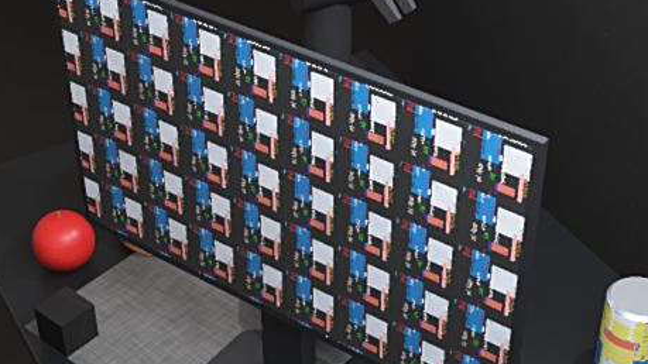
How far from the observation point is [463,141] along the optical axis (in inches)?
43.29

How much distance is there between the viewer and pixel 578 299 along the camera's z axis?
5.355ft

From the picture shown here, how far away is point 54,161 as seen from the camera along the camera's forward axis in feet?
6.123

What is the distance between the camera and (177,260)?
4.748 feet

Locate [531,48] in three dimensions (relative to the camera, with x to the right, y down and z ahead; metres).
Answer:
(0.292, -0.188, 1.860)

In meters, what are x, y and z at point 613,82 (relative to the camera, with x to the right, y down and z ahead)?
(0.376, -0.129, 1.718)

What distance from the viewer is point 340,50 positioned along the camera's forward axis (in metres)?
1.929

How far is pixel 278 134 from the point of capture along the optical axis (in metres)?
1.235

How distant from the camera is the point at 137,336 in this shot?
1.577 metres

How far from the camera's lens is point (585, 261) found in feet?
5.542

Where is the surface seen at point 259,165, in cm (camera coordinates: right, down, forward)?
(-6.4, -1.6, 127.6)

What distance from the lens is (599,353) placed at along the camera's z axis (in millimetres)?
1521
